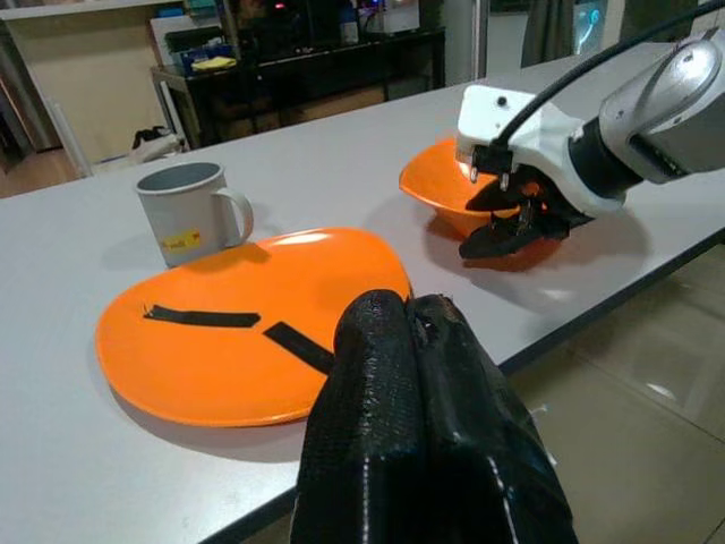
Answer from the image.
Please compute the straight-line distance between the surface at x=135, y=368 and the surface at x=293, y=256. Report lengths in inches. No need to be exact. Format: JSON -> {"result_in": 6}
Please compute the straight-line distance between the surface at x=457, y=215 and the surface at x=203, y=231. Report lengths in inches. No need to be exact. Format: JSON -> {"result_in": 9}
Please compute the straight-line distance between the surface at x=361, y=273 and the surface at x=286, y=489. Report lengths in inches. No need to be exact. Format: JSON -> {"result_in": 7}
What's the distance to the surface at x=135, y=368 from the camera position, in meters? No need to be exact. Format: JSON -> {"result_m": 0.30}
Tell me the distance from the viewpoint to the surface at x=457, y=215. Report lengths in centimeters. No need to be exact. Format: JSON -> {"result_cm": 37}
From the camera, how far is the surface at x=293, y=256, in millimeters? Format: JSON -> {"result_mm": 412}
